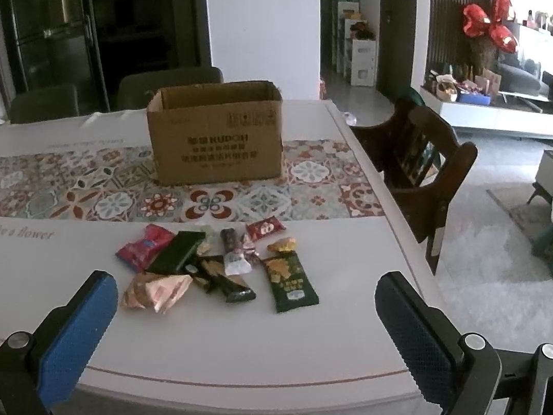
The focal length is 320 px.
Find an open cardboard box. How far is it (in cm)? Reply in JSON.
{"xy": [214, 133], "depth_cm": 52.4}
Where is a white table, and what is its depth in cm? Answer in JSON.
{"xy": [220, 344], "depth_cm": 30.8}
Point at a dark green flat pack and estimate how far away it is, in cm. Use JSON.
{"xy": [177, 252], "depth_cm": 40.3}
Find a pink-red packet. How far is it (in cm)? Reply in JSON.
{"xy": [144, 246], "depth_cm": 41.6}
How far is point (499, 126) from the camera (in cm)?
205.9
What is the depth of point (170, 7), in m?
1.624
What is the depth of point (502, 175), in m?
1.788
